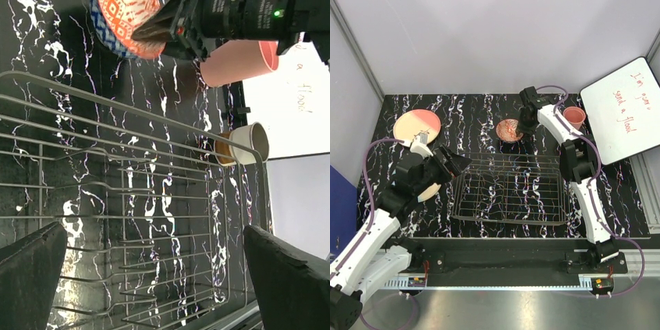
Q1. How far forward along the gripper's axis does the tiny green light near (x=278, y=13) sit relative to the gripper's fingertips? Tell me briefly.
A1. Roughly 27.6 centimetres ahead of the tips.

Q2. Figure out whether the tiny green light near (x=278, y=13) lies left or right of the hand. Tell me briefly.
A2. Confirmed: right.

